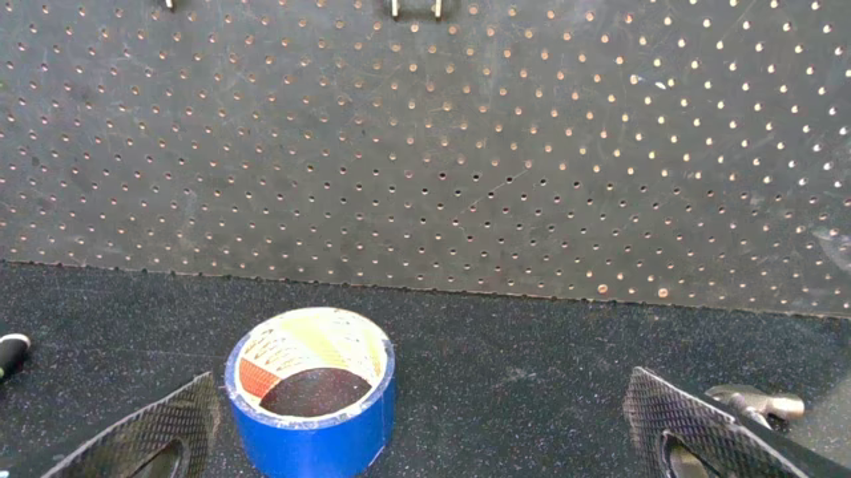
the tape roll at (314, 347) less than 10cm from the end effector fingertips
Return a boolean. False
Before grasping the pegboard at (553, 148), should you move the gripper right? Return a boolean. True
Suppose you drive the end effector forward by 10cm. Would you still come up short of the pegboard at (553, 148)? Return a boolean. True
